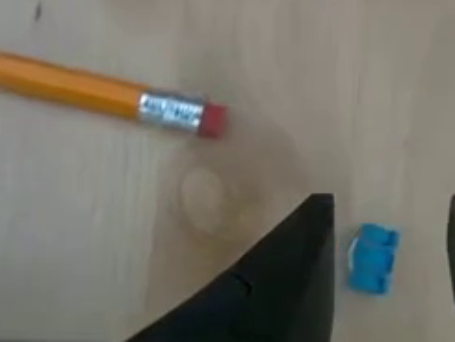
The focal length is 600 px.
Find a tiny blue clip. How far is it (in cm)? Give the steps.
Location: (377, 240)
Opposite edges: (364, 292), (378, 225)
Size in pixels = √((378 - 364)² + (292 - 225)²) = 68 px
Physical size ≈ 1.6 cm
Distance from the camera = focal length · physical size / size in pixels = 600 · 1.6 / 68 = 14.1 cm
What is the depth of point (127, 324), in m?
0.132
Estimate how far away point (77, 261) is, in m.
0.132
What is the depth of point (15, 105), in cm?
13.6
